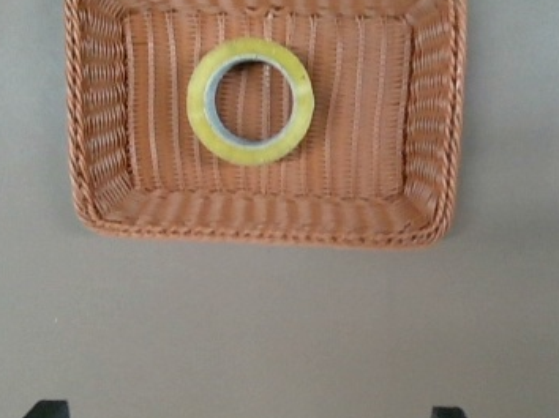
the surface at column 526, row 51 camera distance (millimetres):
578
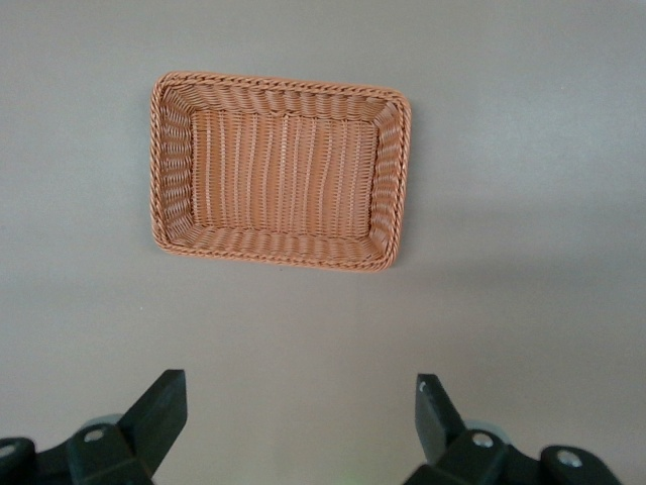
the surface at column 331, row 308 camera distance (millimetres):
622
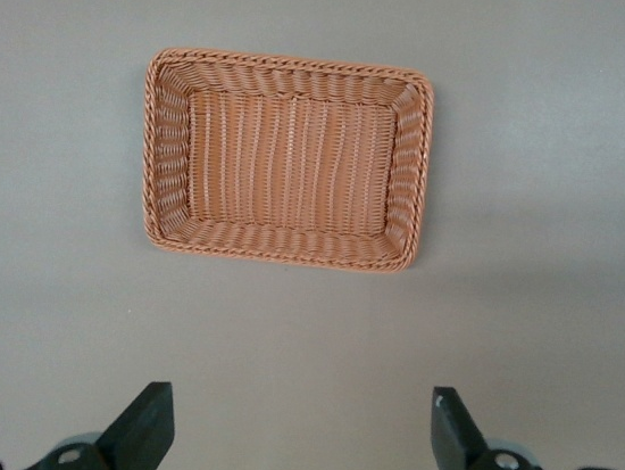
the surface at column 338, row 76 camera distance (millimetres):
537
